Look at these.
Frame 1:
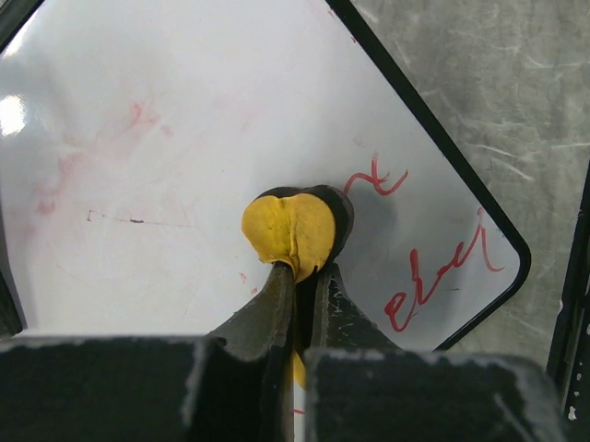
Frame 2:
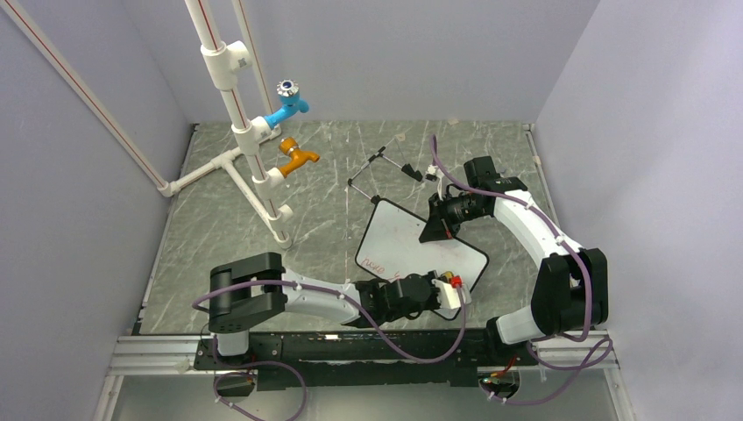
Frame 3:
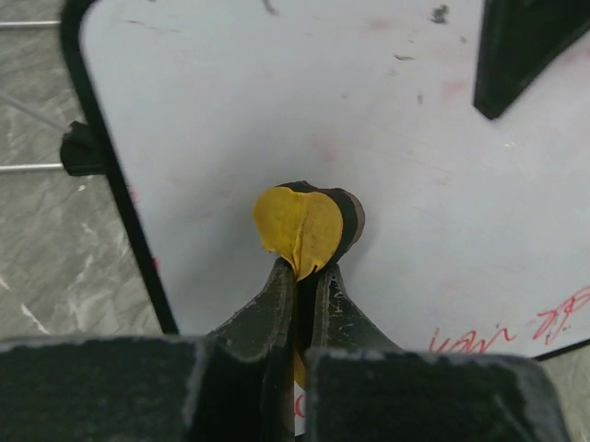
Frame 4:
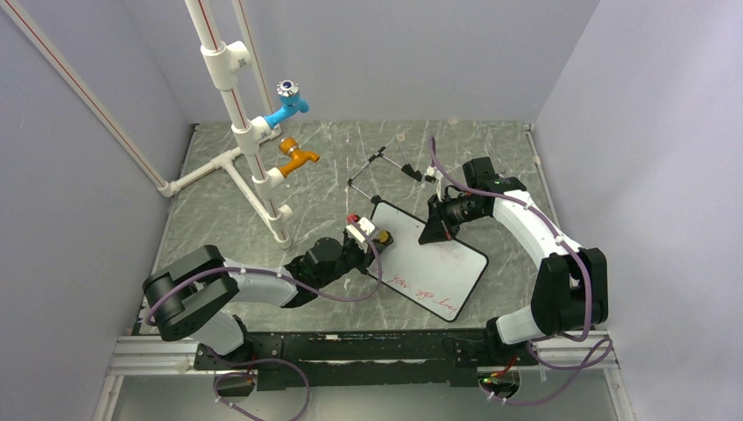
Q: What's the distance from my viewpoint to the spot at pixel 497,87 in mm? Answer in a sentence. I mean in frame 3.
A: The image puts the spot at pixel 497,87 at a depth of 141 mm.
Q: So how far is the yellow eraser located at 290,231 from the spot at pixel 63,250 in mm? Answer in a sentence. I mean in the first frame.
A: The distance from the yellow eraser located at 290,231 to the spot at pixel 63,250 is 84 mm.
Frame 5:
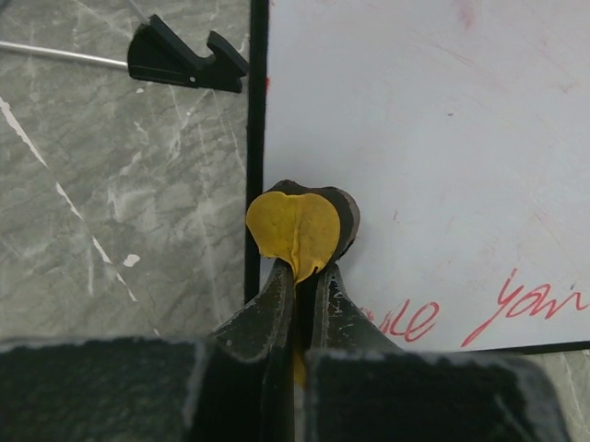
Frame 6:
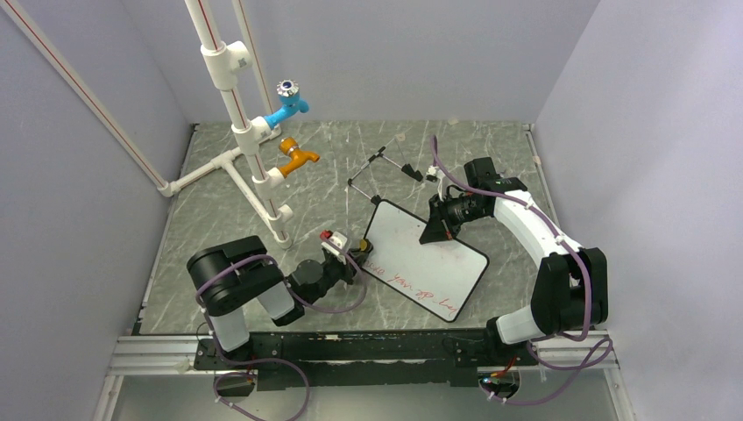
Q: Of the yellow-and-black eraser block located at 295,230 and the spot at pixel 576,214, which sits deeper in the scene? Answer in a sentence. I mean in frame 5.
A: Of the yellow-and-black eraser block located at 295,230 and the spot at pixel 576,214, the more remote from the camera is the spot at pixel 576,214.
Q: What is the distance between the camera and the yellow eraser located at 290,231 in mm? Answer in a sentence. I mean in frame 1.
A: In camera coordinates, the yellow eraser located at 290,231 has a depth of 125 mm.
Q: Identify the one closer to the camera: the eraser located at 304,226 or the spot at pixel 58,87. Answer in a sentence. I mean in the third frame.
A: Of the eraser located at 304,226 and the spot at pixel 58,87, the camera is closer to the eraser located at 304,226.
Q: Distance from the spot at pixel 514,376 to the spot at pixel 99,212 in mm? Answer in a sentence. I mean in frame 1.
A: distance from the spot at pixel 99,212 to the spot at pixel 514,376 is roughly 140 mm
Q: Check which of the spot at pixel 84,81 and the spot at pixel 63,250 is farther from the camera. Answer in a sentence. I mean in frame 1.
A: Between the spot at pixel 84,81 and the spot at pixel 63,250, the greater distance from the camera belongs to the spot at pixel 63,250.
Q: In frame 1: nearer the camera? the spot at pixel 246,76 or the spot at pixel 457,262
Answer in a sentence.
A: Depth-wise, of the spot at pixel 246,76 and the spot at pixel 457,262, the nearer is the spot at pixel 246,76.
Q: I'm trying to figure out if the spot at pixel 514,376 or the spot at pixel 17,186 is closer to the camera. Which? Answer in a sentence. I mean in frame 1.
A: For the spot at pixel 514,376 versus the spot at pixel 17,186, closer to the camera is the spot at pixel 514,376.
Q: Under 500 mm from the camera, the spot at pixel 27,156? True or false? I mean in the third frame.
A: true
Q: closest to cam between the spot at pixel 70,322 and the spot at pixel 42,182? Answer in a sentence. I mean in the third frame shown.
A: Between the spot at pixel 42,182 and the spot at pixel 70,322, the nearer to the camera turns out to be the spot at pixel 70,322.
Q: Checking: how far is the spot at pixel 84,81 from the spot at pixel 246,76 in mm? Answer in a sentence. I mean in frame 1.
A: The Euclidean distance from the spot at pixel 84,81 to the spot at pixel 246,76 measures 46 mm.
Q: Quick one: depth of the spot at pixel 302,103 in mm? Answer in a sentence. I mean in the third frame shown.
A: The distance between the camera and the spot at pixel 302,103 comes out to 133 mm.
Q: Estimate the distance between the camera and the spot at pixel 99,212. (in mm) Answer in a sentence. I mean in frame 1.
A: The camera sees the spot at pixel 99,212 at a depth of 142 mm.
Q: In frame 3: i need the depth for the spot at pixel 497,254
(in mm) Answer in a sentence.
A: The camera sees the spot at pixel 497,254 at a depth of 187 mm.
